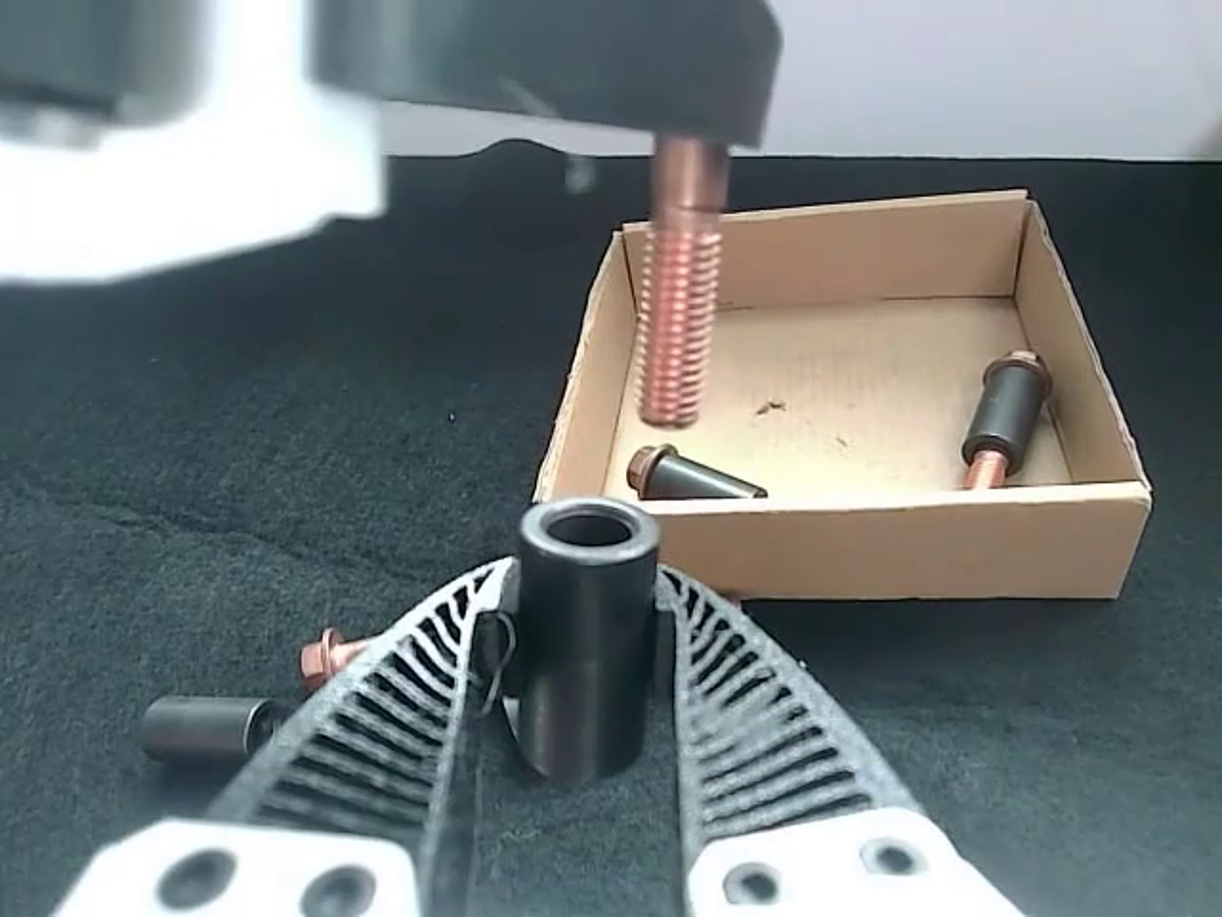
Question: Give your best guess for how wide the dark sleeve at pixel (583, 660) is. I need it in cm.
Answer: Something like 1.9 centimetres.

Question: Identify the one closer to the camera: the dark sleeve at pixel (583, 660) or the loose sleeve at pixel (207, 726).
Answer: The dark sleeve sits closer.

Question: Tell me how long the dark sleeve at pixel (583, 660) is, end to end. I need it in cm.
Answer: 4.2 centimetres.

